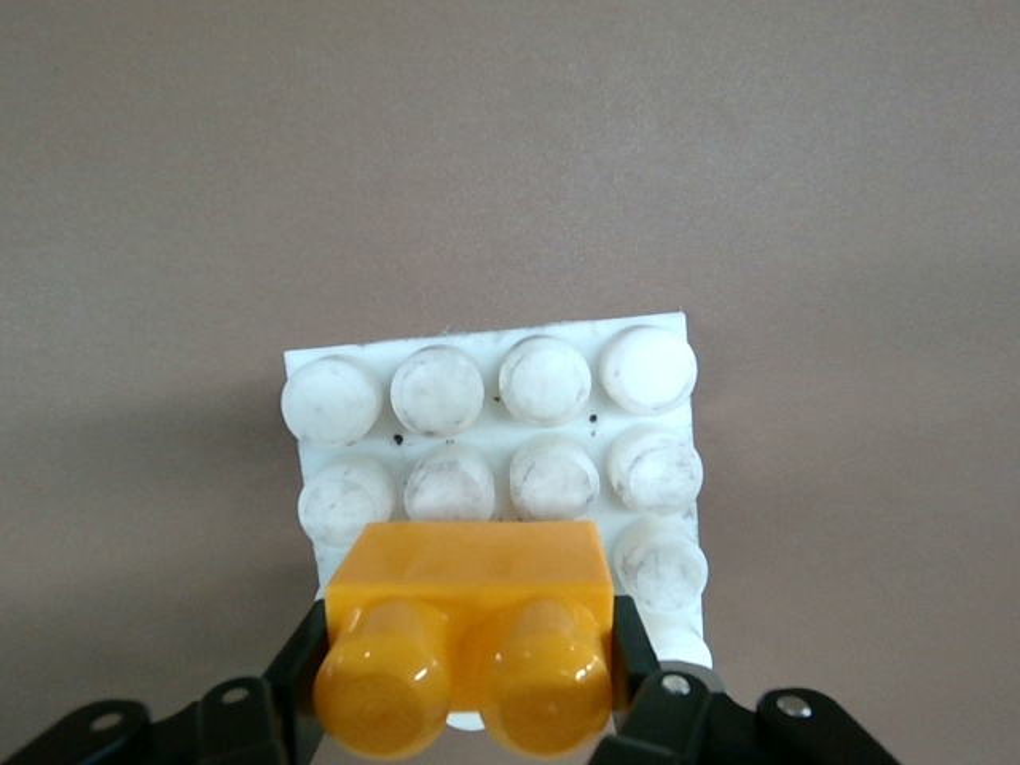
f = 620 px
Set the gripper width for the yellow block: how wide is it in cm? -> 5.9 cm
